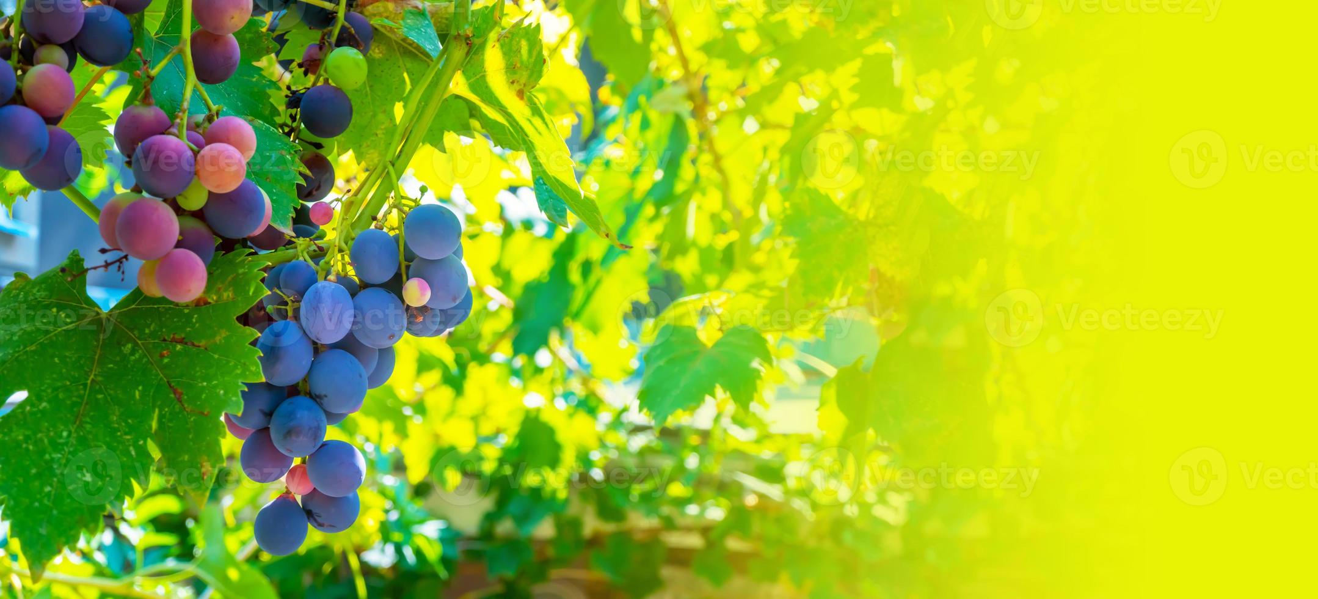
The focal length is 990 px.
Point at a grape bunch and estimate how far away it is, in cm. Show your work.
Location: (338, 363)
Edges: (256, 540), (422, 205)
Span in pixels = sqrt((422 - 256)^2 + (540 - 205)^2) = 374 px
True span: about 11.7 cm
Distance = focal length * true span / span in pixels = 990 * 11.7 / 374 = 31.0 cm
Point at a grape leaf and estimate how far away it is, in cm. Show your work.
Location: (526, 115)
Edges: (487, 38), (621, 247)
Span in pixels = sqrt((621 - 487)^2 + (247 - 38)^2) = 248 px
True span: about 8.4 cm
Distance = focal length * true span / span in pixels = 990 * 8.4 / 248 = 33.5 cm
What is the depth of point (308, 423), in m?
0.30
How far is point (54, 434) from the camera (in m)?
0.29
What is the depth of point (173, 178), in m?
0.26
